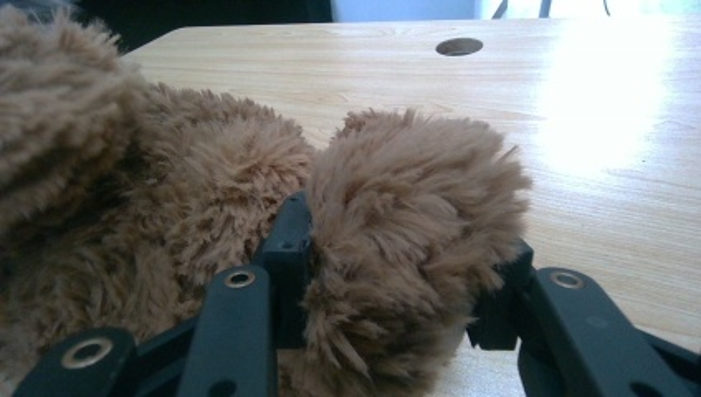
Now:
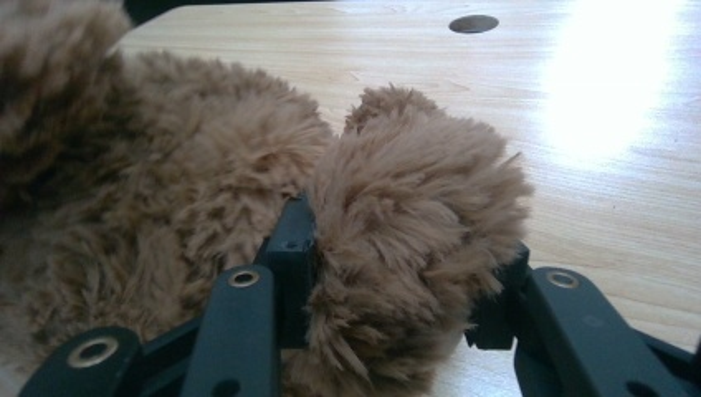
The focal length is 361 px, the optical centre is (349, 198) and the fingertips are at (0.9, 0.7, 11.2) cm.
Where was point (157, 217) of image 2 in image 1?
[153, 238]
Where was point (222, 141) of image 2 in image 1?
[210, 159]
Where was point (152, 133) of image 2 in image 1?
[149, 159]
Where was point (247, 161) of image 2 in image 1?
[231, 174]
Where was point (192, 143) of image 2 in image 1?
[184, 164]
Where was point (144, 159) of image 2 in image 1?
[142, 183]
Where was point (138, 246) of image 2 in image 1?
[136, 266]
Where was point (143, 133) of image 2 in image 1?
[141, 159]
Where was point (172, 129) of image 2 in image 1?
[167, 154]
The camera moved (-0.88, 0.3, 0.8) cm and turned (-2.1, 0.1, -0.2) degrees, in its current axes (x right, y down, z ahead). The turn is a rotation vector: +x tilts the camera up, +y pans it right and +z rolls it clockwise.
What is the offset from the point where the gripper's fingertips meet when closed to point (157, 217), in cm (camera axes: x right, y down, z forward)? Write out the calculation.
In image 1: (153, 238)
Lens distortion: small
Without the rotation = (153, 238) rotated by (2.1, -0.1, 0.2) degrees = (153, 224)
Parallax in y = 224 − 217 = 7 px, too small to triangulate
Depth by eye ≈ 9.6 cm
Right of the camera = (x − centre x) × depth ÷ focal length = (157 − 349) × 9.6 ÷ 361 = -5.1 cm
Down from the camera = (y − centre y) × depth ÷ focal length = (217 − 198) × 9.6 ÷ 361 = 0.5 cm
From the fingertips = (right, down, depth) − fingertips = (-5.1, 0.5, 9.6) − (0.9, 0.7, 11.2) = (-6.0, -0.2, -1.6) cm
Between the fingers? no
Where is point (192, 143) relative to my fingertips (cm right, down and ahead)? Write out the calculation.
In image 1: (184, 164)
Lens distortion: small
Without the rotation = (184, 164) rotated by (2.1, -0.1, 0.2) degrees = (183, 150)
Parallax in x = 183 − 192 = -9 px, too small to triangulate
Depth by eye ≈ 11.0 cm
Right of the camera = (x − centre x) × depth ÷ focal length = (192 − 349) × 11.0 ÷ 361 = -4.8 cm
Down from the camera = (y − centre y) × depth ÷ focal length = (143 − 198) × 11.0 ÷ 361 = -1.7 cm
From the fingertips = (right, down, depth) − fingertips = (-4.8, -1.7, 11.0) − (0.9, 0.7, 11.2) = (-5.7, -2.4, -0.2) cm
Between the fingers? no
